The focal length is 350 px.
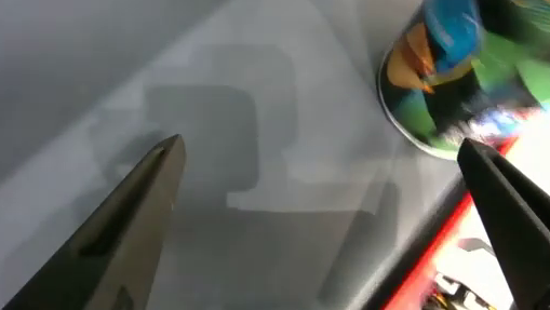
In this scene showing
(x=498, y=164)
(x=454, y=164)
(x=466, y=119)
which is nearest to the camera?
(x=498, y=164)

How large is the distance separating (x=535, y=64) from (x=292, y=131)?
9.4 centimetres

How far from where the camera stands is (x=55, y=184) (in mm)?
152

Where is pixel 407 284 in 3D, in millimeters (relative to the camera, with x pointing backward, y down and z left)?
(-144, 55, -56)

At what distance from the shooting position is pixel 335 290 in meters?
0.141

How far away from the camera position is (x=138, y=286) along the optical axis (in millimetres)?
94

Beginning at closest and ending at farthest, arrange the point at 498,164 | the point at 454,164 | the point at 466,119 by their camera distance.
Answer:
the point at 498,164 → the point at 466,119 → the point at 454,164

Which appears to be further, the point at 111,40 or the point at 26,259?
the point at 111,40

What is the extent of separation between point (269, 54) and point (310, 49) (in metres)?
0.020

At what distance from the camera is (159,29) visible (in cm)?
17.5

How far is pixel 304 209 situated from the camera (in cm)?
15.1

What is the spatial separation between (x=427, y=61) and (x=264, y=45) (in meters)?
0.078

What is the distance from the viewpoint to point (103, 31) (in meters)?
0.174

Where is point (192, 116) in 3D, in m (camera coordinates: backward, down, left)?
(-0.162, -0.017, 0.036)

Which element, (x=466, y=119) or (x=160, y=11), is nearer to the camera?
(x=466, y=119)

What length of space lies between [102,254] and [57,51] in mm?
123

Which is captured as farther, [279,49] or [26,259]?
[279,49]

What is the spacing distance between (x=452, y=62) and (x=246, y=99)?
0.087m

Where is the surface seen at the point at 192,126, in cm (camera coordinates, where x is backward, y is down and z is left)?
(-16.1, -1.2, 3.6)

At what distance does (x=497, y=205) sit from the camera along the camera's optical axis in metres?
0.101

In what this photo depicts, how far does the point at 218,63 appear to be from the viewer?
0.170 m

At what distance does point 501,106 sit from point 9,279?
0.191 meters

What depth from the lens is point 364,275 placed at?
142 mm
